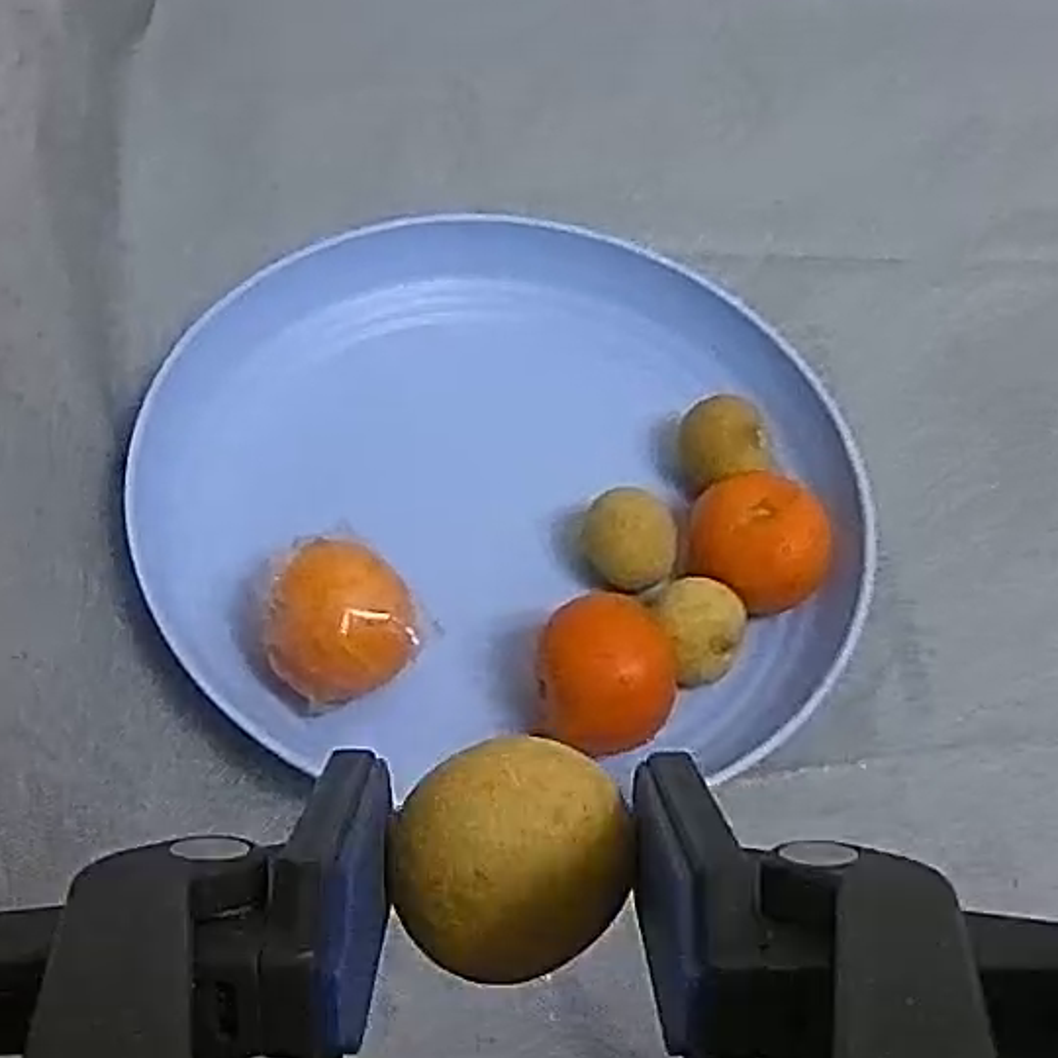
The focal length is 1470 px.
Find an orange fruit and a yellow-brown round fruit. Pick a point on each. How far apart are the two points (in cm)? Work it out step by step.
Orange fruit: pixel (761, 533), depth ≈ 37.7 cm
Yellow-brown round fruit: pixel (512, 853), depth ≈ 12.4 cm
Gap in the image plane ≈ 6.4 cm
Depth gap = 37.7 − 12.4 = 25.3 cm
Total distance = √(gap in the image plane² + depth gap²) = √(6.4² + 25.3²) = 26.1 cm
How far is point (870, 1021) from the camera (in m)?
0.079
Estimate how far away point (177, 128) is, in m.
0.488
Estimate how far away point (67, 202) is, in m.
0.395
